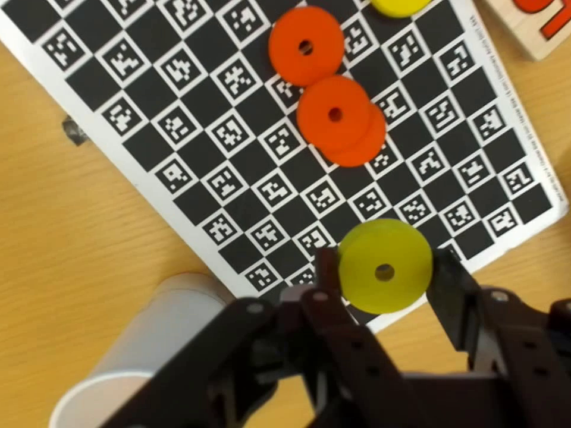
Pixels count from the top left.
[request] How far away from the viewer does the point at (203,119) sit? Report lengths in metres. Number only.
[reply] 0.234
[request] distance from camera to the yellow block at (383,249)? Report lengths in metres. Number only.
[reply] 0.162
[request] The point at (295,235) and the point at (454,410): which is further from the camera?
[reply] point at (295,235)
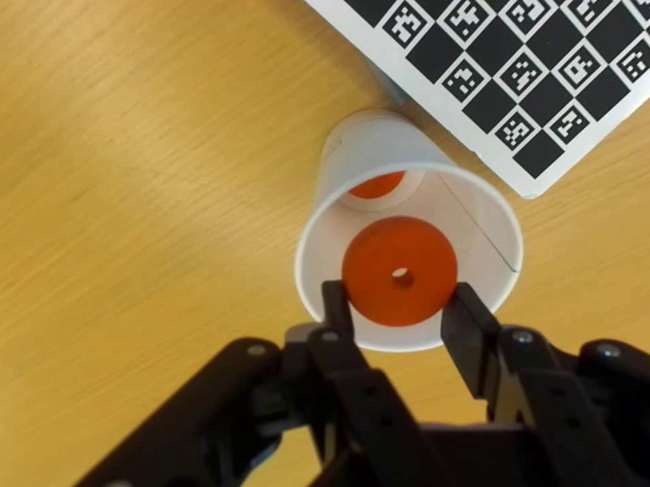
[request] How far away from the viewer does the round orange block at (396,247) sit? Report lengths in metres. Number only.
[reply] 0.163
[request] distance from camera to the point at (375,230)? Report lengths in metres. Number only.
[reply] 0.164
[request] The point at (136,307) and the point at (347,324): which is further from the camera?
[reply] point at (136,307)
